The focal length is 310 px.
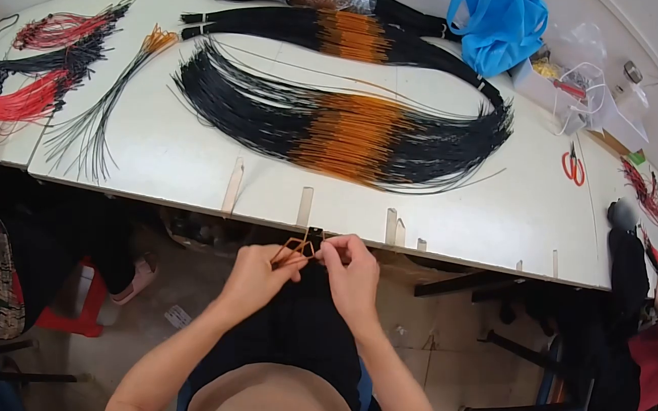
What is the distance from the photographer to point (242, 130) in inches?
17.57

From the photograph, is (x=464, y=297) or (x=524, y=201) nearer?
(x=524, y=201)

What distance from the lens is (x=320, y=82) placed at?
1.684ft

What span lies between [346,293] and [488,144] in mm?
398

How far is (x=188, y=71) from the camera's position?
47.7 centimetres

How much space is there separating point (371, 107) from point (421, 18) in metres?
0.322

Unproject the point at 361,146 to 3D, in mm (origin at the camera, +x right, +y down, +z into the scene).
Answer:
(49, -89, 463)

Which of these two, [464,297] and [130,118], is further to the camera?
[464,297]

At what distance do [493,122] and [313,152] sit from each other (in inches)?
14.96

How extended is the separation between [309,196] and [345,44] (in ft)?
1.050

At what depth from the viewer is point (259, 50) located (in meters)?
0.518

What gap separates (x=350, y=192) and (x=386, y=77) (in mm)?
252

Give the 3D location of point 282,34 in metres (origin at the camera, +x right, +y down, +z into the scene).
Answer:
(-0.084, -0.326, 0.520)

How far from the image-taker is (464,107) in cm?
55.8

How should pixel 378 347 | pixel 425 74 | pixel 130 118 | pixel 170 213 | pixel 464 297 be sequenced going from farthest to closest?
pixel 464 297, pixel 170 213, pixel 425 74, pixel 130 118, pixel 378 347

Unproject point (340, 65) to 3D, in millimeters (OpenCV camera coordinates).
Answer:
(23, -260, 533)

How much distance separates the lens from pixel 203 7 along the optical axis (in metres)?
0.543

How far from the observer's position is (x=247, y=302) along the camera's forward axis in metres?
0.338

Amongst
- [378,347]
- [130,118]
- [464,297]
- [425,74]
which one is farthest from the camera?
[464,297]

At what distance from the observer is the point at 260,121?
17.88 inches

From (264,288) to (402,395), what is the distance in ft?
0.743

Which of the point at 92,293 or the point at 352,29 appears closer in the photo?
the point at 352,29

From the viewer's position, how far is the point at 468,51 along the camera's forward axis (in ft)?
1.916
